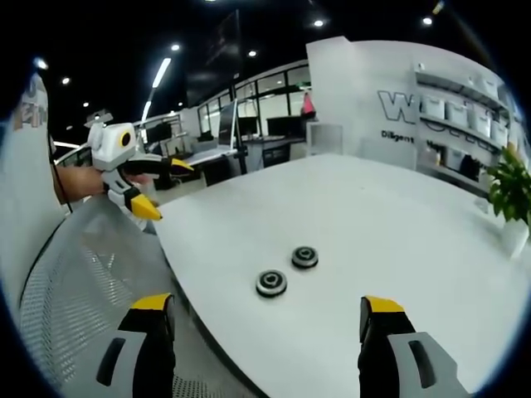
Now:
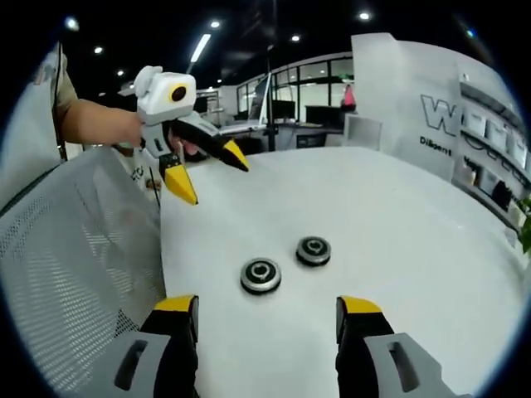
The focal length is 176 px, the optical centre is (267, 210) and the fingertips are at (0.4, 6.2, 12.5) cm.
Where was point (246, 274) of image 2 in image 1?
[260, 283]
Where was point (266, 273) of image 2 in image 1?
[276, 280]
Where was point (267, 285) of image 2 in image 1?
[278, 289]
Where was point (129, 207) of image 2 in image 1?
[137, 245]
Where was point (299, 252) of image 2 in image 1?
[294, 260]
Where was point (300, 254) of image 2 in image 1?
[295, 262]
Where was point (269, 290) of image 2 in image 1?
[280, 292]
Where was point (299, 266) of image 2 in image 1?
[296, 270]
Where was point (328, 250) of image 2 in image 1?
[315, 255]
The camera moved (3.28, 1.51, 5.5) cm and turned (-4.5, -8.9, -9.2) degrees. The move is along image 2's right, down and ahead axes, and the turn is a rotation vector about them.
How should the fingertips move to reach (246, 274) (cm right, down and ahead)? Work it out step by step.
Match in image 1: (260, 283)
Lens distortion: small
Corrected for the turn = (260, 283) rotated by (4.5, 8.9, 9.2) degrees = (277, 268)
Shift in x = 277 − 246 = 31 px
Pixels from centre = 277 − 267 = 10 px
Depth = (focal length × move right − pixels from centre × move ahead) ÷ shift = (176 × 3.28 − 10 × 5.5) ÷ 31 = (577.28 − 55) ÷ 31 = 522.28 ÷ 31 = 16.8 cm
Right of the camera ≈ -2.2 cm
Down from the camera ≈ 6.4 cm
Offset = (right, down, depth) − fingertips = (-2.2, 6.4, 16.8) − (0.4, 6.2, 12.5) = (-2.6, 0.2, 4.3) cm
Is that point where the fingertips would close? no
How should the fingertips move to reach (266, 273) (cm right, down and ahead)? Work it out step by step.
Match in image 1: (276, 280)
Lens distortion: small
Corrected for the turn = (276, 280) rotated by (4.5, 8.9, 9.2) degrees = (293, 268)
Shift in x = 293 − 266 = 27 px
Pixels from centre = 293 − 267 = 26 px
Depth = (focal length × move right − pixels from centre × move ahead) ÷ shift = (176 × 3.28 − 26 × 5.5) ÷ 27 = (577.28 − 143) ÷ 27 = 434.28 ÷ 27 = 16.1 cm
Right of the camera ≈ -0.1 cm
Down from the camera ≈ 6.0 cm
Offset = (right, down, depth) − fingertips = (-0.1, 6.0, 16.1) − (0.4, 6.2, 12.5) = (-0.5, -0.2, 3.6) cm
Is that point where the fingertips would close? no
